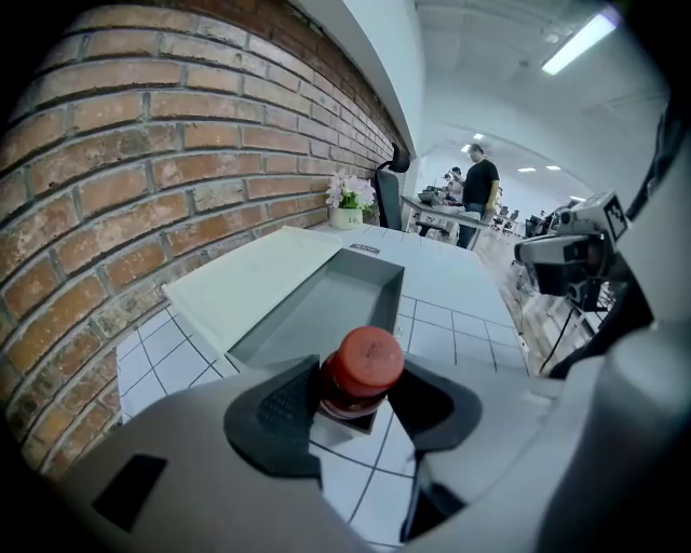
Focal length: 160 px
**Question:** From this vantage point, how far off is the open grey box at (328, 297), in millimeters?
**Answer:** 266

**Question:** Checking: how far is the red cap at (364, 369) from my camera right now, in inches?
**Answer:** 2.4

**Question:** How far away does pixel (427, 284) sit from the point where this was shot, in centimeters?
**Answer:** 32.5

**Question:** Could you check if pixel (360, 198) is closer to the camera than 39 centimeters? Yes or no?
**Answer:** no

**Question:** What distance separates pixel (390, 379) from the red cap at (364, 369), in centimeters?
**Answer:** 1.2

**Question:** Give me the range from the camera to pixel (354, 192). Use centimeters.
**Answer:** 47.7

